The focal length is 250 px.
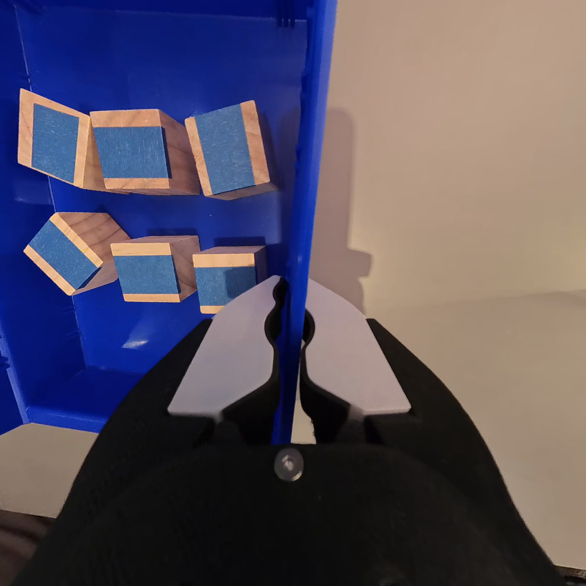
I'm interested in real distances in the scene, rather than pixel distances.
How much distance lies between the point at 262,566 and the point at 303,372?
1.61 inches

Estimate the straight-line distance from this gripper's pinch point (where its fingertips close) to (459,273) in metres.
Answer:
0.125

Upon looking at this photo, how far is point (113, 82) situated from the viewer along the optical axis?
15.7cm

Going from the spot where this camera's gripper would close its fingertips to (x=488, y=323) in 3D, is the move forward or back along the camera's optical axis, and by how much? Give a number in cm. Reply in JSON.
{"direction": "forward", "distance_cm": 4.0}

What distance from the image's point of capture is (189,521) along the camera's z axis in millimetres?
43

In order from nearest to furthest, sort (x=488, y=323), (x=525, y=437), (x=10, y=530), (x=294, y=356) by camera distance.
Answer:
(x=294, y=356) < (x=488, y=323) < (x=525, y=437) < (x=10, y=530)

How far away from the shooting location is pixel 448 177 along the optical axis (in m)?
0.160

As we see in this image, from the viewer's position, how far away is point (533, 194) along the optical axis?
0.518 ft

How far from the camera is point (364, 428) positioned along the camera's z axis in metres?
0.062

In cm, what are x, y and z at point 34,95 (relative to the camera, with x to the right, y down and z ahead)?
(-13.6, -10.4, 13.0)

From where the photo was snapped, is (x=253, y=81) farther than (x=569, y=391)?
No

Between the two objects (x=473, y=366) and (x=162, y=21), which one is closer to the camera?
(x=162, y=21)

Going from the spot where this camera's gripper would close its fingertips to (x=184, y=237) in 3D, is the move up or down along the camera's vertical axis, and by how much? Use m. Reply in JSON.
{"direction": "up", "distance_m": 0.033}

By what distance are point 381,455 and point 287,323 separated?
6.2 cm

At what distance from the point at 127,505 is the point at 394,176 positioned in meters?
0.192

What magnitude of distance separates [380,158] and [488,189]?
7.3 cm

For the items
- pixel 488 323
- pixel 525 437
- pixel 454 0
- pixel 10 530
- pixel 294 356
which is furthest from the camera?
pixel 10 530

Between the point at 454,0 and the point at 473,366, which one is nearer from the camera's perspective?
the point at 454,0

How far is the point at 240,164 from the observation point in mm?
131

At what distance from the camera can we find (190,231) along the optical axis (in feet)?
0.599

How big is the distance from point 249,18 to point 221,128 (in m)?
0.076

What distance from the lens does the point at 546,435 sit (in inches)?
8.22

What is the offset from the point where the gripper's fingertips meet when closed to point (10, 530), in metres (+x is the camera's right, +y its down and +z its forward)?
(-0.349, 0.301, 0.159)

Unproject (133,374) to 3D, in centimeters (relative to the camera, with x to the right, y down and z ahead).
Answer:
(-14.5, 7.5, 22.5)

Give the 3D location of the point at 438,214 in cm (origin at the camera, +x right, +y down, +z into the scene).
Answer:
(9.9, -5.3, 16.7)

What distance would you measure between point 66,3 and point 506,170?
0.285 metres

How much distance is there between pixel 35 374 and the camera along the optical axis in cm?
18.9
